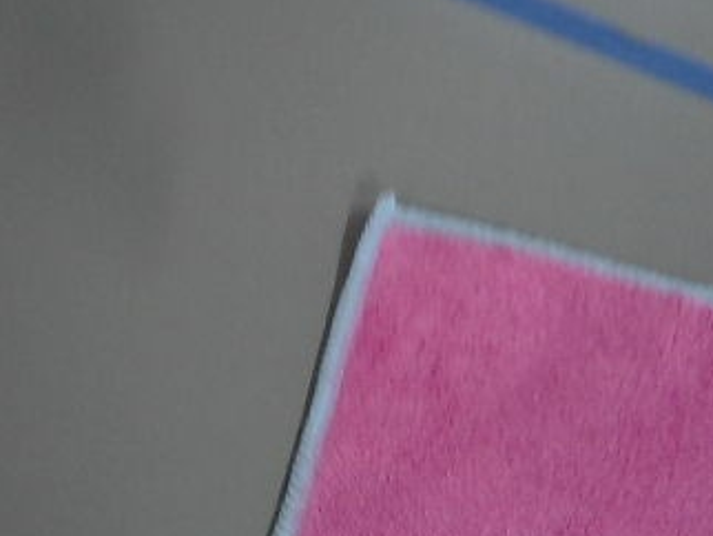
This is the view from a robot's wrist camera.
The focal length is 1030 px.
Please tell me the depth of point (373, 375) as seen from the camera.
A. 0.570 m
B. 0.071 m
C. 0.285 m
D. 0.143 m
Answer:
C
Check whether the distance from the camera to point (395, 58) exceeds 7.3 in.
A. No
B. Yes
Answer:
B
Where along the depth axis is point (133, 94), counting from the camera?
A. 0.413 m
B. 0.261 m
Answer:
B
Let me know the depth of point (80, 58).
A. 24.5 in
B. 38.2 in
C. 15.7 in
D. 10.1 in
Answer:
D
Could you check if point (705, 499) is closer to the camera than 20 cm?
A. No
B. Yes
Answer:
A
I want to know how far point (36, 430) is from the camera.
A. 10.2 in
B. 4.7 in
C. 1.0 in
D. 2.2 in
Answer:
A
